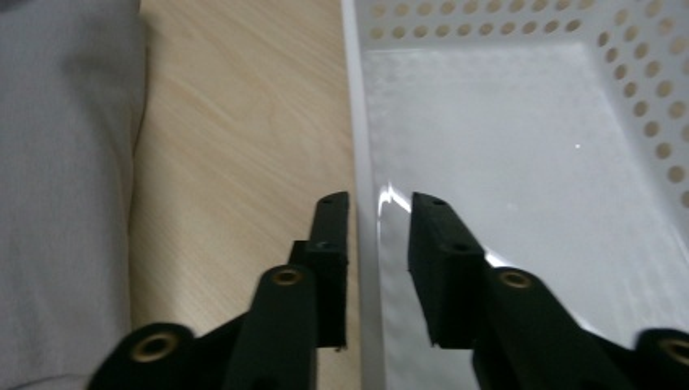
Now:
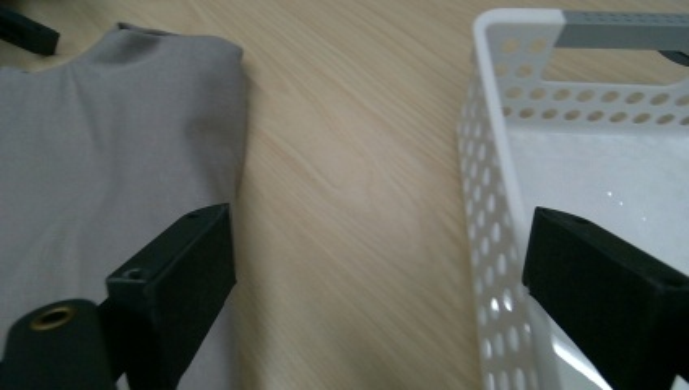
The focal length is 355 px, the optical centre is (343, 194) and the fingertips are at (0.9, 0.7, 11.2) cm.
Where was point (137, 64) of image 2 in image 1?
[15, 11]
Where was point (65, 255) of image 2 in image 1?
out of view
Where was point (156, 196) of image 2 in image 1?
[32, 130]
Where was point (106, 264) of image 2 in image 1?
out of view
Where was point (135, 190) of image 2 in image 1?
[11, 127]
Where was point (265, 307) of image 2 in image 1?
[167, 235]
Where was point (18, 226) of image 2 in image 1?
out of view
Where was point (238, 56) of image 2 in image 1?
[134, 3]
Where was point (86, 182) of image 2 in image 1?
out of view
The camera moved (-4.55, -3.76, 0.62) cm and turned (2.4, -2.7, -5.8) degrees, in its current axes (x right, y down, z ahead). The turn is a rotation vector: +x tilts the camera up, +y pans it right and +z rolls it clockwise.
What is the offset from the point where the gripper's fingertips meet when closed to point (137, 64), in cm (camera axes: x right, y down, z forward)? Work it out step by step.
In image 1: (15, 11)
Lens distortion: small
Without the rotation = (15, 11) rotated by (-2.4, 2.7, 5.8) degrees = (69, 7)
Disparity in x = 69 − 137 = -68 px
Pixels from centre = 69 − 343 = -274 px
Depth = (focal length × move right − pixels from centre × move ahead) ÷ disparity = (355 × (-4.55) − (-274) × 0.62) ÷ (-68) = (-1615.25 − (-169.88)) ÷ (-68) = -1445.37 ÷ (-68) = 21.3 cm
Right of the camera ≈ -12.5 cm
Down from the camera ≈ -7.9 cm
Offset = (right, down, depth) − fingertips = (-12.5, -7.9, 21.3) − (0.9, 0.7, 11.2) = (-13.4, -8.6, 10.1) cm
If I closed now, would that point be between the fingertips? no
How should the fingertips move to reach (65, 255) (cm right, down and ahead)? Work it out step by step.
In image 1: out of view, so can't triangulate
Estimated depth ≈ 16.3 cm
Right of the camera ≈ -12.9 cm
Down from the camera ≈ 2.9 cm
Offset = (right, down, depth) − fingertips = (-12.9, 2.9, 16.3) − (0.9, 0.7, 11.2) = (-13.8, 2.2, 5.1) cm
If I closed now, would that point be between the fingertips? no
